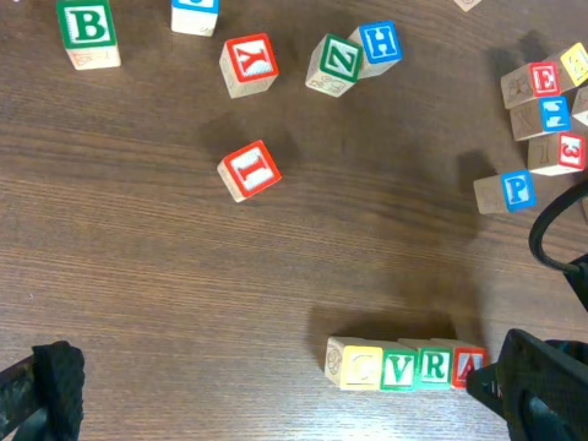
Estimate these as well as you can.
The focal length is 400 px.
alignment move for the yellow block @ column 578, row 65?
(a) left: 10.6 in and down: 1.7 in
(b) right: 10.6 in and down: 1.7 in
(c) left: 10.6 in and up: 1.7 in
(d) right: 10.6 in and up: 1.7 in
d
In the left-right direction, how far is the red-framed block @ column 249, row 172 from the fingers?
left: 0.7 in
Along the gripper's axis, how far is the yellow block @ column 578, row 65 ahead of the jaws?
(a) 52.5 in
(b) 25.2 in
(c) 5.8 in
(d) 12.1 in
d
